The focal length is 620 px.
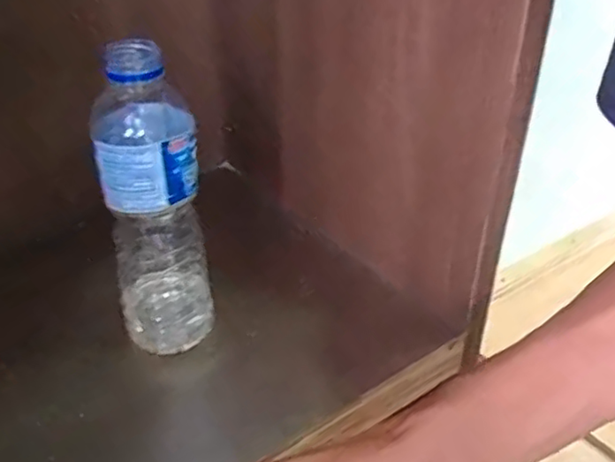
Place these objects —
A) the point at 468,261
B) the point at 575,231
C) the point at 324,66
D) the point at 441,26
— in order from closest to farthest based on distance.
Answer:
the point at 441,26 → the point at 468,261 → the point at 324,66 → the point at 575,231

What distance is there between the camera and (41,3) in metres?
0.390

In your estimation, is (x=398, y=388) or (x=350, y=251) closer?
(x=398, y=388)

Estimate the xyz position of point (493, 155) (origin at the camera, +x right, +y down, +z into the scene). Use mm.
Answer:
(107, -43, 366)

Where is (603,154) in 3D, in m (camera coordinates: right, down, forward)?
(0.566, -0.147, 1.230)

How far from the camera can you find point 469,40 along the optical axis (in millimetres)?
356

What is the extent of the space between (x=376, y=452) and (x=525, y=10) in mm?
230

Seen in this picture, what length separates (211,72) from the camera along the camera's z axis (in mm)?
566

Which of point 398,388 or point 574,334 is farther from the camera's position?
point 398,388

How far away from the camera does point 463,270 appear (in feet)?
1.358

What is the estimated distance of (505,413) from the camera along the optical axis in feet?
1.008

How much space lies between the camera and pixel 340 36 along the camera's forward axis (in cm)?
44.3

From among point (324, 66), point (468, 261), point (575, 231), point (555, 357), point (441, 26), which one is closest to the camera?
point (555, 357)

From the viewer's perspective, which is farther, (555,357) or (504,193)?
(504,193)

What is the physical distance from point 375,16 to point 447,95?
73 mm

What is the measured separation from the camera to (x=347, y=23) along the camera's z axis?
430 mm

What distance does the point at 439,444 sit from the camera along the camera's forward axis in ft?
0.965

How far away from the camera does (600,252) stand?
126.7 cm

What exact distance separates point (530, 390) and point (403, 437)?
0.071 meters

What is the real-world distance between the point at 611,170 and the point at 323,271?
0.924m

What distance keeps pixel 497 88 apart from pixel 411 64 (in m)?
0.067

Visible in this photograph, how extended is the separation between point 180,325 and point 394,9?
246mm

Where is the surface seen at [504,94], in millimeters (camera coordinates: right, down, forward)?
(107, -74, 346)
